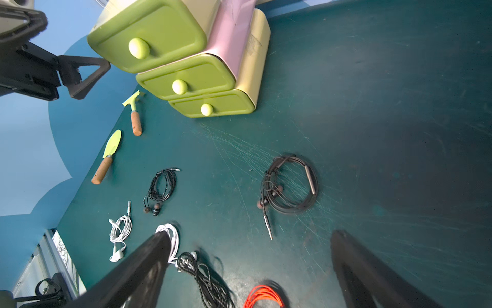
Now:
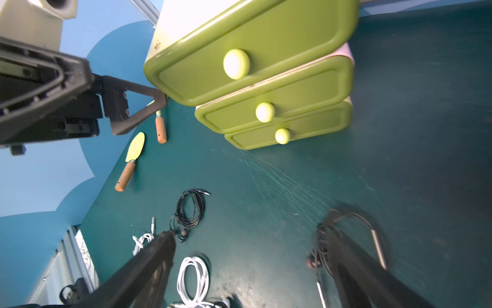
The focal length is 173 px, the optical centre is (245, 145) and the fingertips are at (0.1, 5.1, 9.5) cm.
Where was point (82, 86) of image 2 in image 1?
[42, 26]
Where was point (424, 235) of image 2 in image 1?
[342, 163]
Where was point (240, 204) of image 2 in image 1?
[206, 173]
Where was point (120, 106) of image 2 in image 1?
[74, 76]
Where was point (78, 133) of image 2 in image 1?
[41, 92]
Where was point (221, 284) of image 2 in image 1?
[190, 241]
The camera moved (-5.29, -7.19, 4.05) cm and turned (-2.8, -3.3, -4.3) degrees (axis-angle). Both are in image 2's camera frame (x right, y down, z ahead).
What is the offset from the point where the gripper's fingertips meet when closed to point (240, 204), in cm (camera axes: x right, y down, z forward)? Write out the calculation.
In image 1: (206, 173)
Lens distortion: small
With the camera's turn undone = (206, 173) rotated by (2.8, 3.3, 4.3) degrees = (215, 162)
Parallax in y = 162 - 204 = -42 px
Pixels from centre = 162 - 145 = 17 px
Depth = (focal length * move down - pixels from centre * move ahead) / parallax = (173 * (-7.19) - 17 * 4.05) / (-42) = (-1243.87 - 68.85) / (-42) = -1312.72 / (-42) = 31.3 cm
Right of the camera: about -0.9 cm
Down from the camera: about 9.9 cm
From the fingertips = (right, down, depth) - fingertips = (-0.9, 9.9, 31.3) - (0.1, 5.1, 9.5) = (-1.0, 4.8, 21.8) cm
If I closed now, would that point be between the fingertips? no
